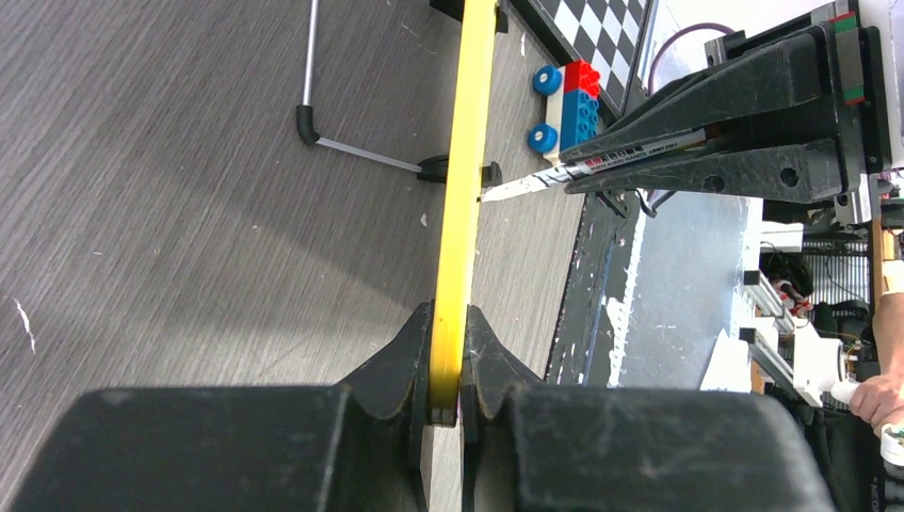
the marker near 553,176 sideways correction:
59 mm to the right
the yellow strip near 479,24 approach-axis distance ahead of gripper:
30 mm
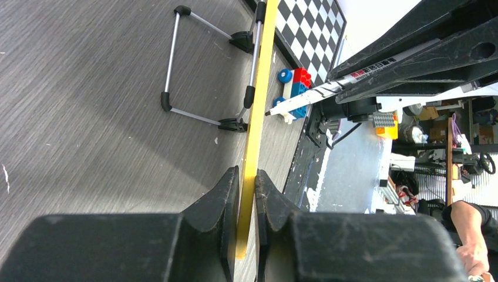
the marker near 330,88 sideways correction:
59 mm to the right
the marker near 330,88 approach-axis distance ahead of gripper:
58 mm
